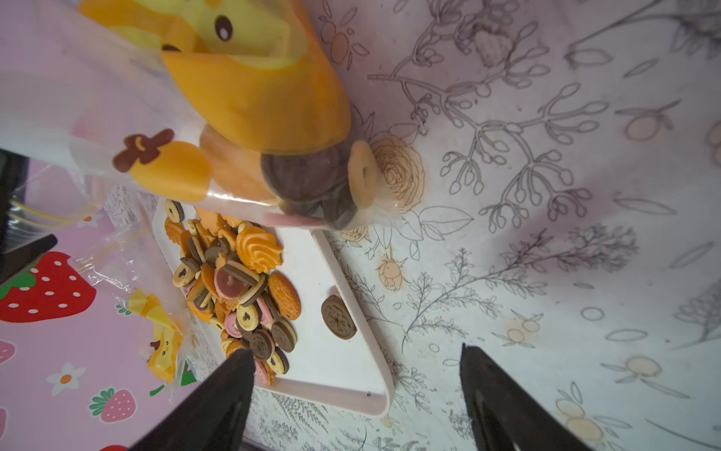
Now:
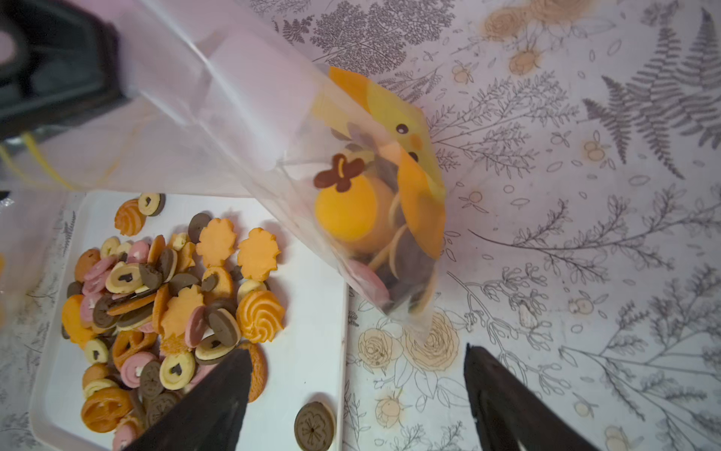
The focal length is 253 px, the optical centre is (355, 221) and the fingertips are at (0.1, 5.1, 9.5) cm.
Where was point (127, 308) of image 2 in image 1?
[195, 291]
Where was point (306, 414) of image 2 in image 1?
[326, 309]
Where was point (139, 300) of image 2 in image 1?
[197, 283]
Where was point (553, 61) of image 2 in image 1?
out of view
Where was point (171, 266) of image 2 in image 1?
[196, 249]
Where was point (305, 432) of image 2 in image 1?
[333, 323]
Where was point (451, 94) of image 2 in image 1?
out of view
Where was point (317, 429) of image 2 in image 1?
[338, 317]
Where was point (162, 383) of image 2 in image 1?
[244, 329]
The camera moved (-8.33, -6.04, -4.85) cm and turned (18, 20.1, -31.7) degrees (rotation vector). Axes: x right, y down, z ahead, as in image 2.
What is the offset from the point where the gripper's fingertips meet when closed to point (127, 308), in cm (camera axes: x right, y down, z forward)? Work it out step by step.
Same point in image 1: (195, 291)
Lens distortion: small
Without the rotation = (195, 291) rotated by (-18, -20.1, 31.7) degrees = (-54, 246)
Shift in x = -54 - 127 = -181 px
Pixels from centre = -54 - 355 = -409 px
Depth = (focal length * move right - pixels from centre * move ahead) / shift = (253 * (-8.33) - (-409) * (-4.85)) / (-181) = (-2107.49 - 1983.65) / (-181) = -4091.14 / (-181) = 22.6 cm
Right of the camera: about -20.5 cm
Down from the camera: about 7.3 cm
From the fingertips = (right, down, depth) - fingertips = (-20.5, 7.3, 22.6) - (0.1, 5.1, 9.5) = (-20.6, 2.2, 13.1) cm
If I closed now, would that point be between the fingertips? no
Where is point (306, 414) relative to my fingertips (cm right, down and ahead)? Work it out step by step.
Same point in image 1: (326, 309)
Lens distortion: small
Without the rotation = (326, 309) rotated by (-18, -20.1, 31.7) degrees = (130, 363)
Shift in x = 130 - 306 = -176 px
Pixels from centre = 130 - 355 = -225 px
Depth = (focal length * move right - pixels from centre * move ahead) / shift = (253 * (-8.33) - (-225) * (-4.85)) / (-176) = (-2107.49 - 1091.25) / (-176) = -3198.74 / (-176) = 18.2 cm
Right of the camera: about -3.6 cm
Down from the camera: about 13.0 cm
From the fingertips = (right, down, depth) - fingertips = (-3.6, 13.0, 18.2) - (0.1, 5.1, 9.5) = (-3.7, 7.9, 8.7) cm
If I closed now, would that point be between the fingertips? no
